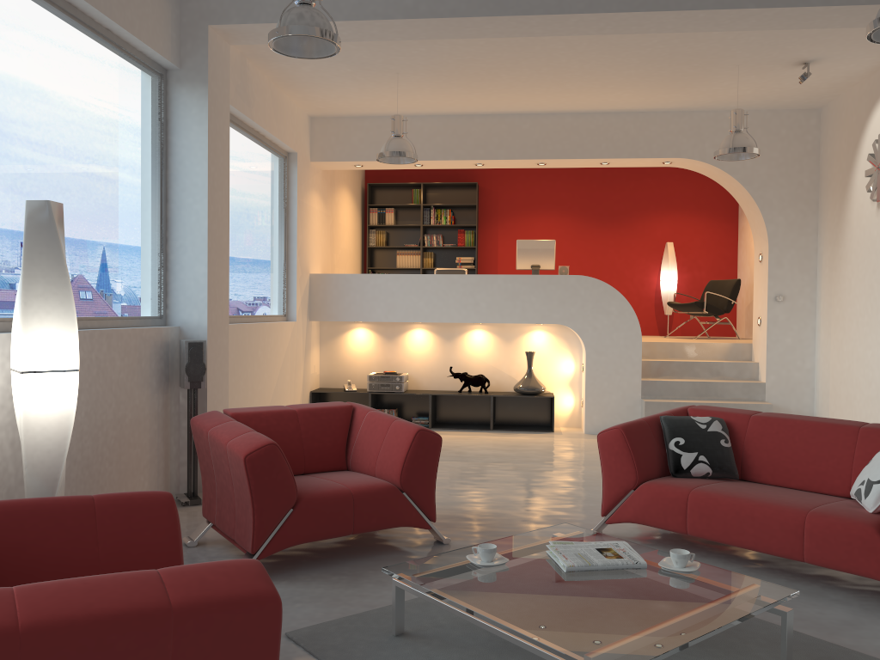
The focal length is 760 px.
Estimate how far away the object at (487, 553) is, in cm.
313.3
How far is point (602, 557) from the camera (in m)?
3.17
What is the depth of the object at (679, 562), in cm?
308.7
